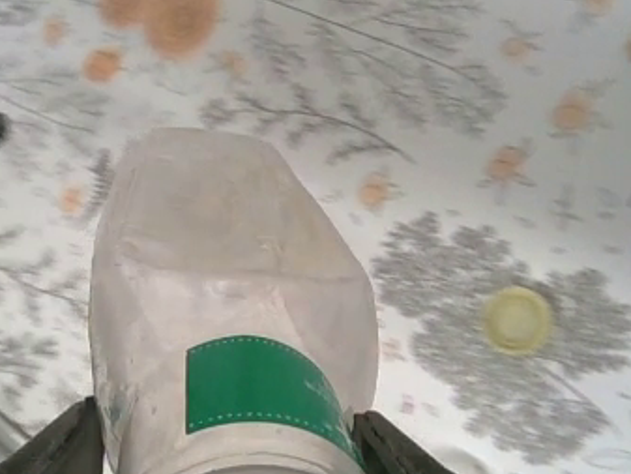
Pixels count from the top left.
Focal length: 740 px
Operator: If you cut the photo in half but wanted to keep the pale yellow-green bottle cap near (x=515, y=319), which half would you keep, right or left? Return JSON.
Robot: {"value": "right"}
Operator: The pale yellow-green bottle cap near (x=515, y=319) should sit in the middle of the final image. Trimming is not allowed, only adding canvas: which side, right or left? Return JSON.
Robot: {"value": "right"}
